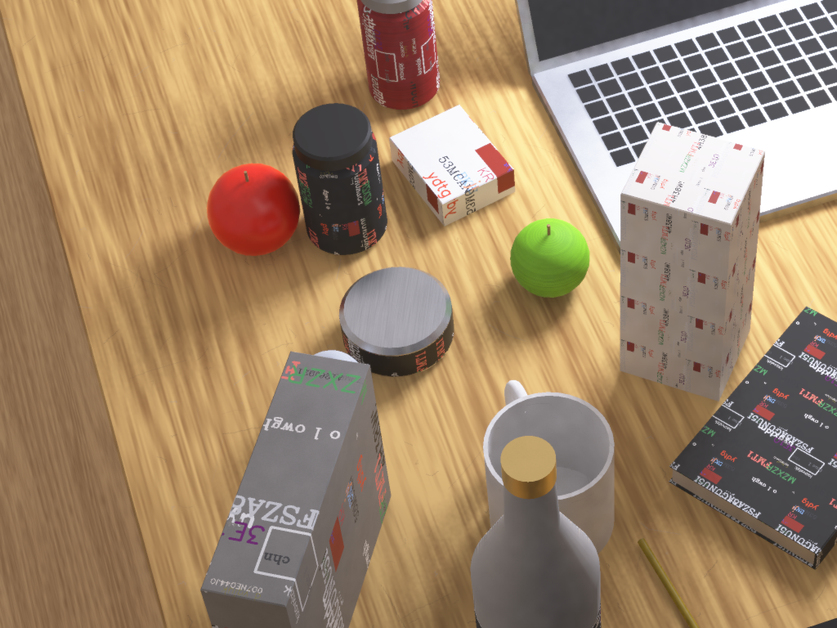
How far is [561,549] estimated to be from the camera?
112.8cm

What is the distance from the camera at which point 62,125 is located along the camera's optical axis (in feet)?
5.530

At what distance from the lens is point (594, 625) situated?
1.186 m

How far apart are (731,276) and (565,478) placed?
0.190 meters

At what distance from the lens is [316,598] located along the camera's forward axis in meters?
1.267

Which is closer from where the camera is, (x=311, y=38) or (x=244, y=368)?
(x=244, y=368)

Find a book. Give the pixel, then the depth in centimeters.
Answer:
(776,445), 140.6 centimeters

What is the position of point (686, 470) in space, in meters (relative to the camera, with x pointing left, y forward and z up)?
(-0.188, 1.399, -0.110)

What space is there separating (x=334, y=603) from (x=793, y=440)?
0.348 metres

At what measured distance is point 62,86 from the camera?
1.715m

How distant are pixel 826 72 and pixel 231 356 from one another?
1.783 ft

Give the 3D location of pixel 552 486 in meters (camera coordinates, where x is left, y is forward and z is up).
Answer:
(-0.073, 1.085, -0.094)

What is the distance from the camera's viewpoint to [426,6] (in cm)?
158.7

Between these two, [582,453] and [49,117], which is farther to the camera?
[49,117]

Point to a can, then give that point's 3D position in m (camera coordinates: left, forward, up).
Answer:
[396,320], at (0.016, 1.483, -0.005)

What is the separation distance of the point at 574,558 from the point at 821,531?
11.41 inches

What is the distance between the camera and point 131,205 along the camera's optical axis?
1623 mm

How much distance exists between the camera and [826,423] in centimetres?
141.4
